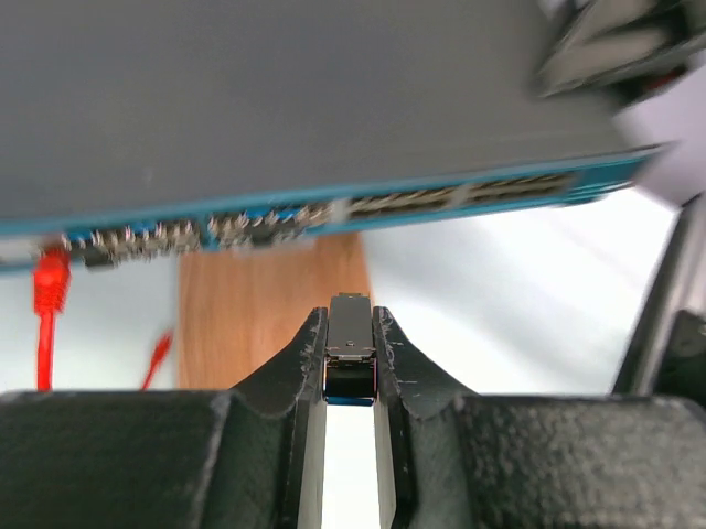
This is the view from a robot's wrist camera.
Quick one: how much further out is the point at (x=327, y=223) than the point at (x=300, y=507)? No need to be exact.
around 15 cm
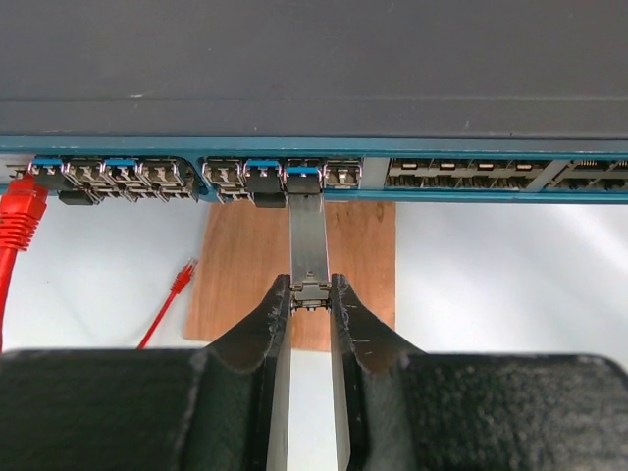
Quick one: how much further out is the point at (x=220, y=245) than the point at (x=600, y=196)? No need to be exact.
around 27 cm
